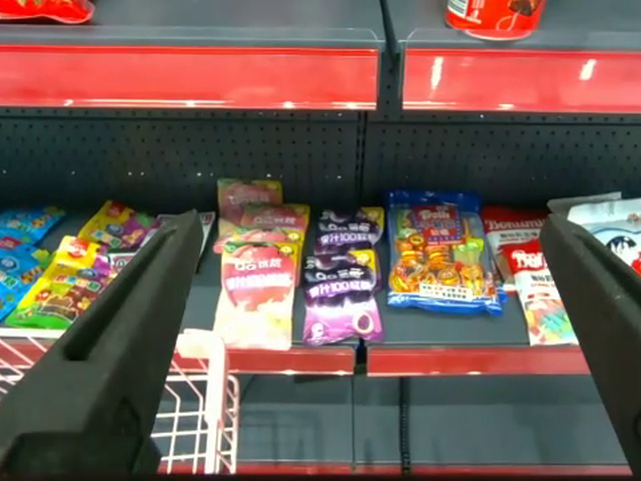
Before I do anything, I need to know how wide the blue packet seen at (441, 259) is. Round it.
6 in.

